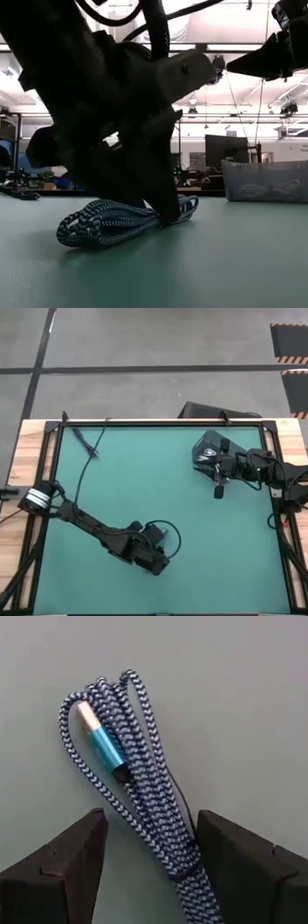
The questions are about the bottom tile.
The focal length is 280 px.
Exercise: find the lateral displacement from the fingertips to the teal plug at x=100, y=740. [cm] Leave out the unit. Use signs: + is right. -2.0
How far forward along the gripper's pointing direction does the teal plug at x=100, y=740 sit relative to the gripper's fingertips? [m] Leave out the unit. 0.008
